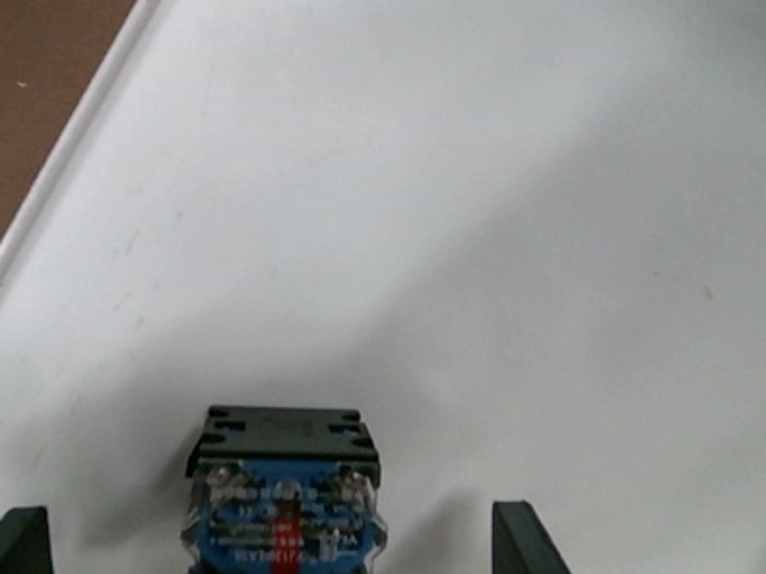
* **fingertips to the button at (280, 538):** 0.030 m
